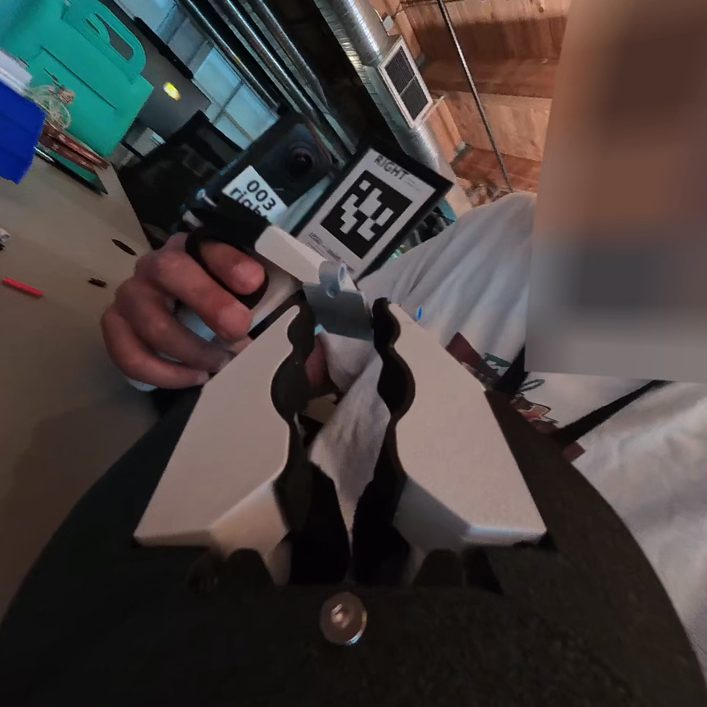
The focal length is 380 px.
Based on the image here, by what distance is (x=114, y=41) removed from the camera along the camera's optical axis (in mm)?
1008

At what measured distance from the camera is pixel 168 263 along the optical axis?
18.5cm

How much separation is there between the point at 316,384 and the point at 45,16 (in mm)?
1176

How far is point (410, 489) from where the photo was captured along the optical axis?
0.071 m

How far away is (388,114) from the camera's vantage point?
3.995 meters

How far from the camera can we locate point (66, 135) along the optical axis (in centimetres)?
85.5

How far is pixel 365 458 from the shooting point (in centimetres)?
37.1

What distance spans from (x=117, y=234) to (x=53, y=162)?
0.245m

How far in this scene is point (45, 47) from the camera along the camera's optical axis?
931 mm

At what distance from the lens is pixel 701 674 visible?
49mm

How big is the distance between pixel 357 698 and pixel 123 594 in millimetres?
36

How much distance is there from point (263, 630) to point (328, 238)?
0.827m

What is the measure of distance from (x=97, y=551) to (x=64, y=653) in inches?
0.54

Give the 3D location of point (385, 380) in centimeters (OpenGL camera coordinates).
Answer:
(0.9, -0.8, -10.9)

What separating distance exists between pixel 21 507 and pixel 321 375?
1.111 feet

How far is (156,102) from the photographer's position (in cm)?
478.2

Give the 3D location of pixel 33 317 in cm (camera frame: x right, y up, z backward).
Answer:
(-22.2, 2.5, -26.1)

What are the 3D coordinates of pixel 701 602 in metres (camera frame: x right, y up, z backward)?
(0.198, -0.143, -0.219)
